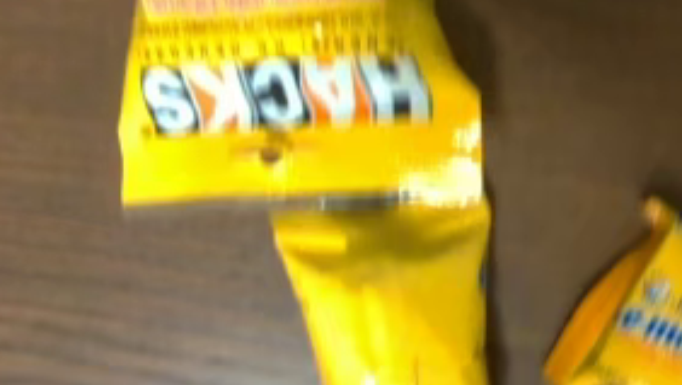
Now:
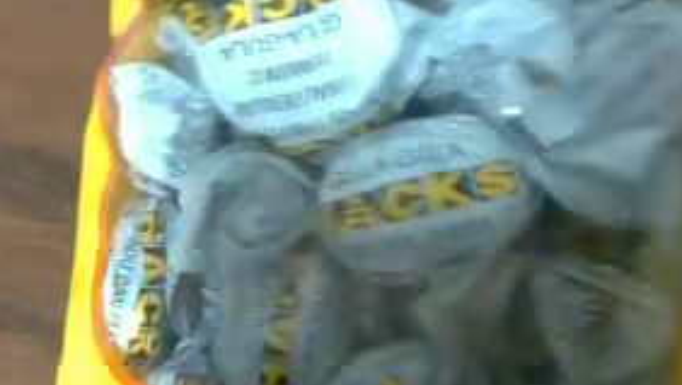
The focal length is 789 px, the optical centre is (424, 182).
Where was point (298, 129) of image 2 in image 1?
out of view
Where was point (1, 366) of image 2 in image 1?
out of view
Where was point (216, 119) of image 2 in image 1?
out of view
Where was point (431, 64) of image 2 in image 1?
out of view
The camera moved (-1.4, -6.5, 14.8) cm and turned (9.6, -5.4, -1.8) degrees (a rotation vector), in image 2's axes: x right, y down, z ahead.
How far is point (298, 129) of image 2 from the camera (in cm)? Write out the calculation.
Same point in image 1: out of view, so can't triangulate
Estimated depth ≈ 9.2 cm
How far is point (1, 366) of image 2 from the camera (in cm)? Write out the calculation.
Same point in image 1: out of view, so can't triangulate
Estimated depth ≈ 12.3 cm
